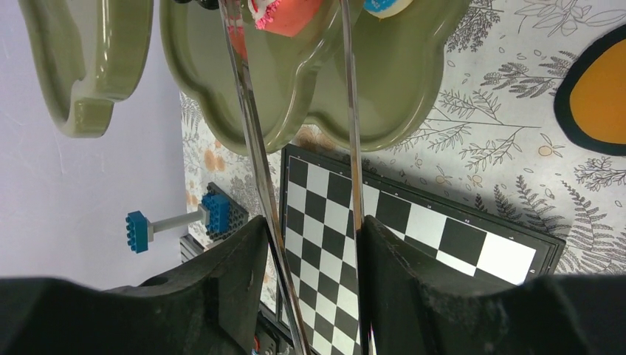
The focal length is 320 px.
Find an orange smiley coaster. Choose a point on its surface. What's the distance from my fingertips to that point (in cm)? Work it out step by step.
Where the fingertips would meet: pixel (314, 220), depth ≈ 14.9 cm
Orange smiley coaster: pixel (590, 97), depth ≈ 21.7 cm
Forward = object depth - fingertip depth = 21.7 - 14.9 = 6.8 cm
Right of the fingertips ≈ 18.9 cm
Down from the fingertips ≈ -7.5 cm
Distance = √(forward² + right² + down²) = √(6.8² + 18.9² + (-7.5)²) = 21.4 cm
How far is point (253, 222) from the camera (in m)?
0.128
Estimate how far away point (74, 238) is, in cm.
64.7
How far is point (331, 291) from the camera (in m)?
0.421
